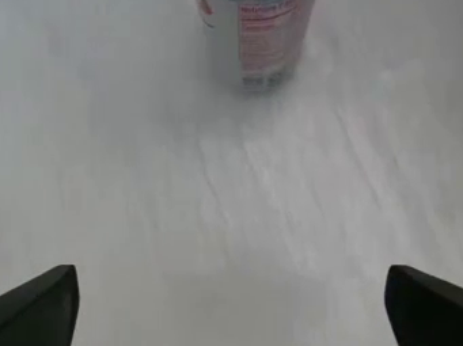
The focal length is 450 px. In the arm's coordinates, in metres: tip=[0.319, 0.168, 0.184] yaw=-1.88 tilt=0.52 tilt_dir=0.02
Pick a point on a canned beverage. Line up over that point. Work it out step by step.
Canned beverage: at (254, 3)
Going straight down, the gripper lands at: (263, 282)
Gap right in the image ≈ 0.002 m
Gap up in the image ≈ 0.126 m
Image right, in the arm's axes = (cos(yaw), sin(yaw)) = (cos(-1.88), sin(-1.88)) = (-0.304, -0.953)
Image up, in the arm's axes = (-sin(yaw), cos(yaw)) = (0.953, -0.304)
Move = gap right × image right + gap up × image up = 0.002 × (-0.304, -0.953) + 0.126 × (0.953, -0.304) = (0.119, -0.040) m
Target = tip + move = (0.319, 0.168) + (0.119, -0.040) = (0.438, 0.128) m
Length of the move = √(0.119² + (-0.040)²) = 0.126 m
Lined up before the move (within 0.02 m)? 0.126 ≥ 0.02, so no
